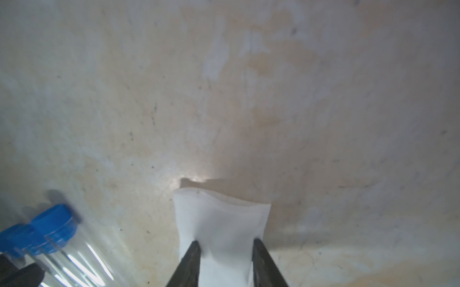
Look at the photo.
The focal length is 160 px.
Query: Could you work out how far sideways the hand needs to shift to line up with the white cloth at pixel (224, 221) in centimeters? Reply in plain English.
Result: 0.2 centimeters to the left, approximately.
